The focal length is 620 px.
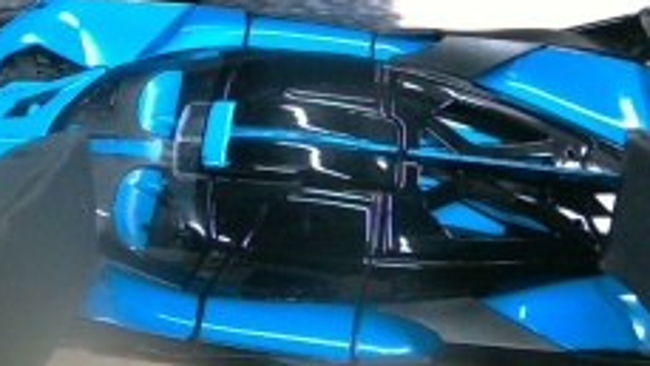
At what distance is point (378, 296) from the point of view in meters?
0.10

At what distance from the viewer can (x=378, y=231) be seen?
0.308 ft

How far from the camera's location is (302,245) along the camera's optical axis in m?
0.09

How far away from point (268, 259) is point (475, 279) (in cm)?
3.2

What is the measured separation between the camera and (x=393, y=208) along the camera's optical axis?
9.4 cm

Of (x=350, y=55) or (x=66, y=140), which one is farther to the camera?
(x=350, y=55)

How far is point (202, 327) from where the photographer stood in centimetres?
9.6

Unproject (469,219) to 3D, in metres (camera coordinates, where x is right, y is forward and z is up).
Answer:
(0.022, 0.098, -0.006)

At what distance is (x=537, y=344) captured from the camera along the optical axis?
93 millimetres

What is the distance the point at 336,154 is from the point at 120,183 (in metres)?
0.04

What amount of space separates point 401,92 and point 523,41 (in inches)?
1.06

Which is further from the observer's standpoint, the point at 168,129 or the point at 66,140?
the point at 168,129

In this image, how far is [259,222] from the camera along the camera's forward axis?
95 millimetres

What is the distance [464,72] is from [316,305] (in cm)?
4.8

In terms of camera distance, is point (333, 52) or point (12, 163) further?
point (333, 52)

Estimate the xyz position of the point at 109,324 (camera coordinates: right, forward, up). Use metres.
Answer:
(-0.033, 0.095, -0.022)

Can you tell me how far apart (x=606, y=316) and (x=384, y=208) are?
0.114ft

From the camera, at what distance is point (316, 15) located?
0.409 feet

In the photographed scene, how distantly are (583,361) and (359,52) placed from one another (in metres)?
0.06

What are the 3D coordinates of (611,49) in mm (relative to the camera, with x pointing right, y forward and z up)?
(51, 110, 24)

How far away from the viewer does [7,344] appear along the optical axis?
0.07 m
